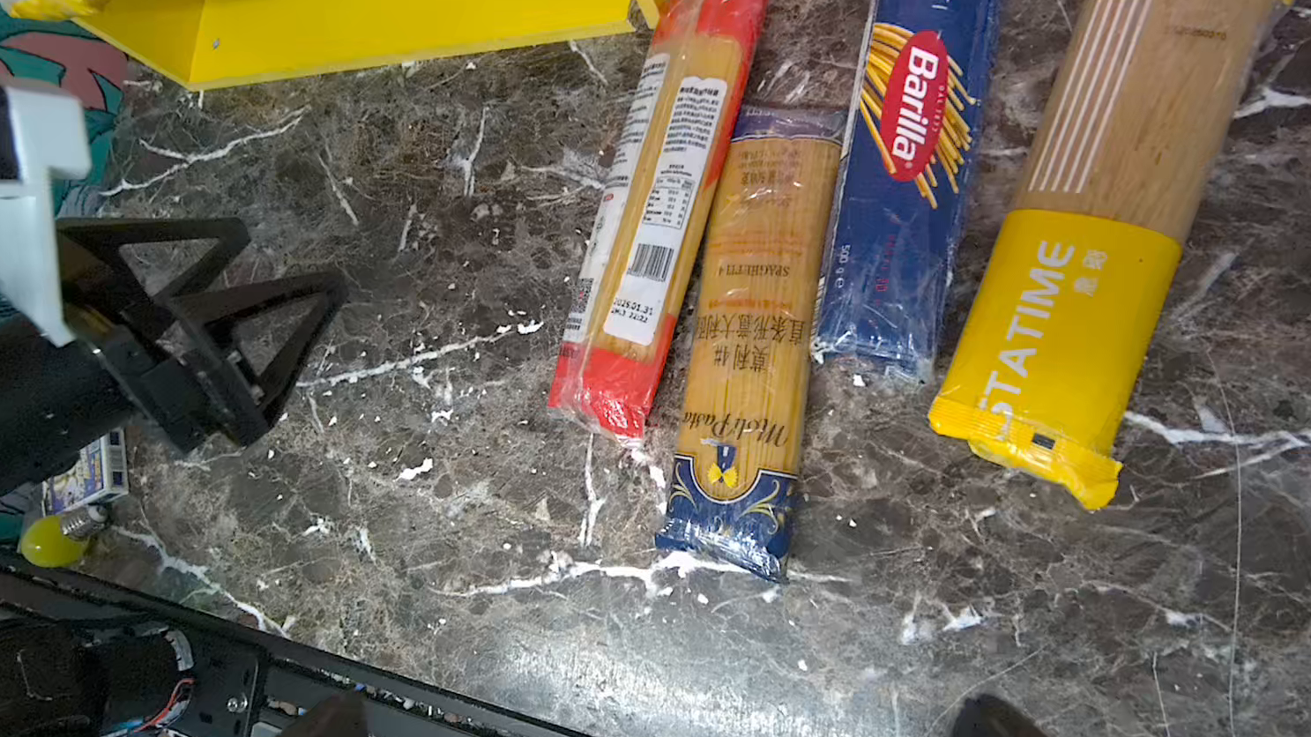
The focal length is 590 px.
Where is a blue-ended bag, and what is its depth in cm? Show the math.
Position in the image: (750, 335)
Edges: (720, 558), (790, 107)
Size in pixels = √((790 - 720)² + (558 - 107)²) = 456 px
Actual size ≈ 25.9 cm
Depth = focal length · actual size / size in pixels = 590 · 25.9 / 456 = 33.5 cm
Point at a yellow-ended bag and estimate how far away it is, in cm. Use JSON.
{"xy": [1071, 316], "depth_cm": 30.0}
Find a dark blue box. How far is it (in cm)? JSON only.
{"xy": [917, 115], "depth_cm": 32.4}
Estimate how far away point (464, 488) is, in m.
0.44
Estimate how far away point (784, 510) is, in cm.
33.2
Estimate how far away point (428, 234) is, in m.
0.48
